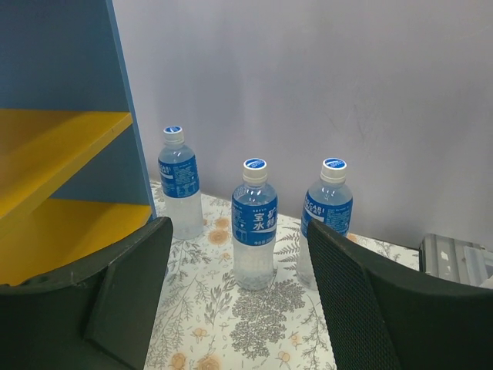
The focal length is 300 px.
The plastic bottle at (177,161) and the yellow board at (64,230): which of them is farther from the lens?
Answer: the plastic bottle
